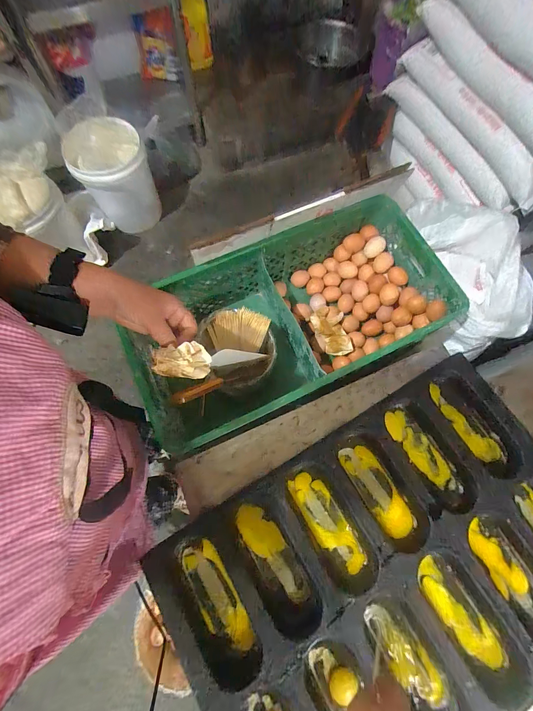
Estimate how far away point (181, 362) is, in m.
0.355
